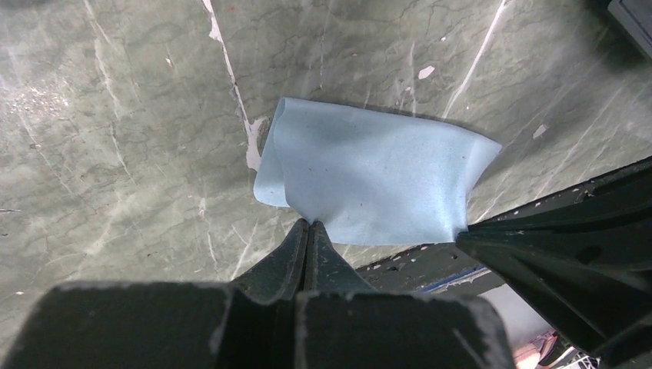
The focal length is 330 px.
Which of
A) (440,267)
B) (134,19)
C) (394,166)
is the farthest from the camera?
(440,267)

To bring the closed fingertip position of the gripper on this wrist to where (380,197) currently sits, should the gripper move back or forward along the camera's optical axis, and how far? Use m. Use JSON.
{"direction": "forward", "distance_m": 0.025}

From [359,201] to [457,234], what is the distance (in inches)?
2.75

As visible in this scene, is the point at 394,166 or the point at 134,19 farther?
the point at 394,166

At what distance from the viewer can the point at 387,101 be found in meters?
0.155

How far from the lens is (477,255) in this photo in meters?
0.189

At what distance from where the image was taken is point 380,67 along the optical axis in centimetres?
14.3

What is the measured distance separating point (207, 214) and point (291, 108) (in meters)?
0.067

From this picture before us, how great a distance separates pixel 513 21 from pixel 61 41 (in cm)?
17.8

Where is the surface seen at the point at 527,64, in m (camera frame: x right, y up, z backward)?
(0.105, 0.063, -0.170)

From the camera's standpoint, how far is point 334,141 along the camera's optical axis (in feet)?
0.501

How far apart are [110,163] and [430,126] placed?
0.481ft

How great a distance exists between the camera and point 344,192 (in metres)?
0.161

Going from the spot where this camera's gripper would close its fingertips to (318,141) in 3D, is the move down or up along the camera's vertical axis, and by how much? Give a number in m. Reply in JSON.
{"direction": "up", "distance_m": 0.037}

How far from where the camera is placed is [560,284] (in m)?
0.152

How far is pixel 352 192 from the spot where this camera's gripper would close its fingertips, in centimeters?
2.9

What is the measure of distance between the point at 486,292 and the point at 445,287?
7.4 cm

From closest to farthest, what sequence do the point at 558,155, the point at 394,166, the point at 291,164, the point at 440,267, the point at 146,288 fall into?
the point at 146,288
the point at 291,164
the point at 394,166
the point at 558,155
the point at 440,267

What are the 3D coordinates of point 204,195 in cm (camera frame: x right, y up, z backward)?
(-5.6, -0.4, -15.4)

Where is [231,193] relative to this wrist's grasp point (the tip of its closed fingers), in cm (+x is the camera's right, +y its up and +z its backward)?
(-3.8, 1.4, -0.9)

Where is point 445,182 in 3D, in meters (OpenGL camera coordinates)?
(0.068, 0.002, -0.187)

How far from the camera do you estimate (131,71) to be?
0.112 meters

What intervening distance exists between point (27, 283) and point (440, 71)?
0.216 m

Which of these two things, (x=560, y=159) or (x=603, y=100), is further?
(x=560, y=159)

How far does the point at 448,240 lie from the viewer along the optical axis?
7.71 inches

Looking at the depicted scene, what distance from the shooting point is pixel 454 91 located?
0.166 meters

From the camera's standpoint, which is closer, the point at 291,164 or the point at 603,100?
the point at 291,164
